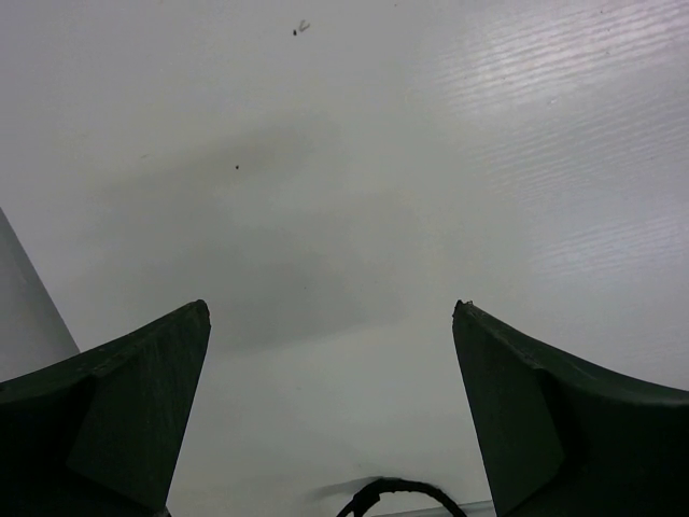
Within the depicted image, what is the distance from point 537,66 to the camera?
0.246m

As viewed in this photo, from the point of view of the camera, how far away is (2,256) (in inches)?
13.36

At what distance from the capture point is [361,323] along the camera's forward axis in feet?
1.023

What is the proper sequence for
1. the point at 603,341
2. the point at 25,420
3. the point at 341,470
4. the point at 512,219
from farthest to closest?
the point at 341,470
the point at 603,341
the point at 512,219
the point at 25,420

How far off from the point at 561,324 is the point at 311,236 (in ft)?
0.612

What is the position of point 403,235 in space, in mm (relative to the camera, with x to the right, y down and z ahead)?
(37, -16, 287)

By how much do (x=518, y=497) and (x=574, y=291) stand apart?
22.7 cm

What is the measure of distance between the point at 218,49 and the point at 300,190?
0.100 meters

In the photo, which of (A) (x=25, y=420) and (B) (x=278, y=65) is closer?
(A) (x=25, y=420)

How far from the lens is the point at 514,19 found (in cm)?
23.9

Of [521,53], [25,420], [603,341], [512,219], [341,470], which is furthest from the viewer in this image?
[341,470]

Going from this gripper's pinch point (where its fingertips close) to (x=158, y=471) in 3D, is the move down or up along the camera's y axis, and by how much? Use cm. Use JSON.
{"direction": "down", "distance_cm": 3.7}

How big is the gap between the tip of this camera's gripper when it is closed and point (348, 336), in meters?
0.172

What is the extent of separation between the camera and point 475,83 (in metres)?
0.252

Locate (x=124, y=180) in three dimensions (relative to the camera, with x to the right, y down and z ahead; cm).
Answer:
(-15.7, -5.5, 29.4)

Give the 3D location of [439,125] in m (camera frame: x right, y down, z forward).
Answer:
(0.057, -0.083, 0.262)

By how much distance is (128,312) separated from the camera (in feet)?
1.077

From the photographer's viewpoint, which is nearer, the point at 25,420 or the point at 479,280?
the point at 25,420

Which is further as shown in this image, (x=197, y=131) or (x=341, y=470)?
(x=341, y=470)

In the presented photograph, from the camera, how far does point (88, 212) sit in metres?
0.304

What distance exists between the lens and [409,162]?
271 millimetres

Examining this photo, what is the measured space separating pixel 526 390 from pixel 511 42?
22.5 cm

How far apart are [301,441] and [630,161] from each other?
0.316 meters

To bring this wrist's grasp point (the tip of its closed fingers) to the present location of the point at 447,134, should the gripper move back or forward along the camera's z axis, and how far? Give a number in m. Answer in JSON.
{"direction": "forward", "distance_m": 0.114}

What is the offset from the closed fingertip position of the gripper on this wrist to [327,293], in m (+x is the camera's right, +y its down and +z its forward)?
(-0.008, 0.006, 0.157)

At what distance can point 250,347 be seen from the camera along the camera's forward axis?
0.328 meters

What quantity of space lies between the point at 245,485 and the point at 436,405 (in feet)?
0.620
